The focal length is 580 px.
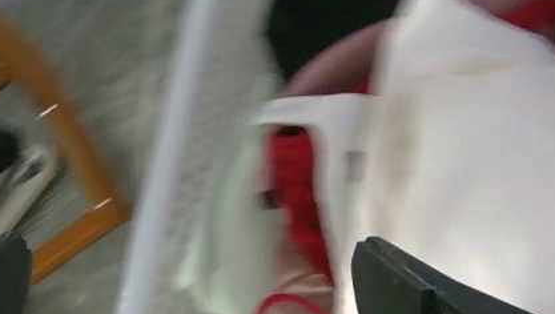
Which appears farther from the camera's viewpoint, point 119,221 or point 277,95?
point 119,221

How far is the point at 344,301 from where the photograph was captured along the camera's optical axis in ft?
0.902

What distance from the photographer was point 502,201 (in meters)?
0.259

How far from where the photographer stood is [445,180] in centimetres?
25.8

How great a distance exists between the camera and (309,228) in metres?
0.288

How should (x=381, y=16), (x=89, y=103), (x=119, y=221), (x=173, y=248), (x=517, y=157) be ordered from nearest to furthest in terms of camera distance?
(x=517, y=157) < (x=173, y=248) < (x=381, y=16) < (x=119, y=221) < (x=89, y=103)

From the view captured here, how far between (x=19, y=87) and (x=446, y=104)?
0.952ft

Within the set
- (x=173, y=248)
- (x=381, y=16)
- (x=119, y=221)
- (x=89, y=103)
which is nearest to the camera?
(x=173, y=248)

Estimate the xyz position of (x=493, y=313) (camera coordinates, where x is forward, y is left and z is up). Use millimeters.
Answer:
(93, -33, -24)

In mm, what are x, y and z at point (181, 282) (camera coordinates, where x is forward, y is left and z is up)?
(306, 52, -68)

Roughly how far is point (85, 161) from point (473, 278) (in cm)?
26.4

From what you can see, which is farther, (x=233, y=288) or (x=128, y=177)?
(x=128, y=177)

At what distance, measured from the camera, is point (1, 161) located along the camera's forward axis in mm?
386

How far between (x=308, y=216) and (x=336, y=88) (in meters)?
0.078

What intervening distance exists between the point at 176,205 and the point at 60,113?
0.526ft

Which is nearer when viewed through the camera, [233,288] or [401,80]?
[401,80]

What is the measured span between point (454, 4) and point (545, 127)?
6.9cm

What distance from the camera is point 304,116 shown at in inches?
11.07

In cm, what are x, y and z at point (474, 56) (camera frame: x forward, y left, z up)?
(27.4, -8.8, 4.5)

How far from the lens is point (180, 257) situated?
0.309 metres

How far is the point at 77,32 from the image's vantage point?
1.599ft

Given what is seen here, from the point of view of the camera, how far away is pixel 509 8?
32.7 cm

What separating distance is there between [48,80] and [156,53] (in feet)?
0.287
